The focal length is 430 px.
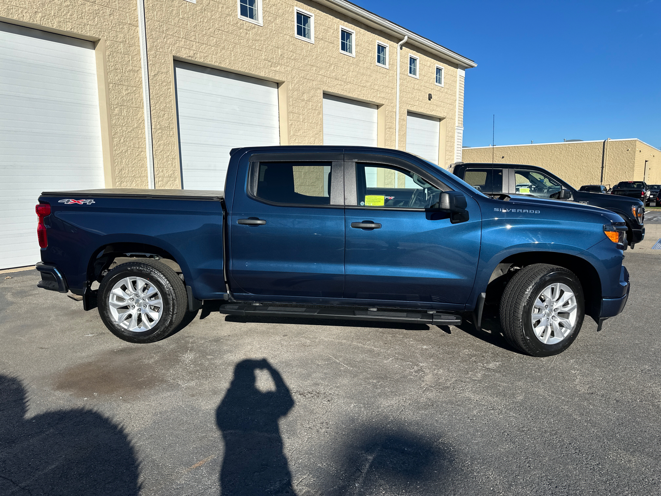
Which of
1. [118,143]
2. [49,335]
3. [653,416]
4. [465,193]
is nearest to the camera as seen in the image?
[653,416]

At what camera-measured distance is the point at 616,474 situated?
2.43m

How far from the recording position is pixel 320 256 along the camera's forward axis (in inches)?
162

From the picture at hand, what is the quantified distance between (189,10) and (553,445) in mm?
11320

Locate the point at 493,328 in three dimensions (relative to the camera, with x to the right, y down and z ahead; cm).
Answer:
(184, 91, 491)

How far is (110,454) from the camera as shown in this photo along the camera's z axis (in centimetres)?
262

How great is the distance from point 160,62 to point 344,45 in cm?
714

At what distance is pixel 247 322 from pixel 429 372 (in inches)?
90.6

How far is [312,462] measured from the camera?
2.54 metres

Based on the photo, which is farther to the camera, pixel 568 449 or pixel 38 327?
pixel 38 327

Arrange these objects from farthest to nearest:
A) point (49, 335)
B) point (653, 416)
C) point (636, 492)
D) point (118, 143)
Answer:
1. point (118, 143)
2. point (49, 335)
3. point (653, 416)
4. point (636, 492)

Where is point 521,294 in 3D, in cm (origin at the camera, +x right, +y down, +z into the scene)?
(173, 42, 391)

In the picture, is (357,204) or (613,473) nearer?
(613,473)

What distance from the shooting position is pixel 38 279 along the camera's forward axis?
24.8 ft

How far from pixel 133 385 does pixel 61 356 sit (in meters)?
1.15

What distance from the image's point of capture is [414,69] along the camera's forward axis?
17.8 meters

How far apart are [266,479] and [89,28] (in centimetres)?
950

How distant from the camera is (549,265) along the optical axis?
4.00 meters

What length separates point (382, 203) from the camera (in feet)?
13.5

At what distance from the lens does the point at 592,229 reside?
3.90m

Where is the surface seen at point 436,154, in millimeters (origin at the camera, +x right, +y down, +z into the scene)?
(4858, -4273, 19797)

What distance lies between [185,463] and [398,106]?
52.5ft
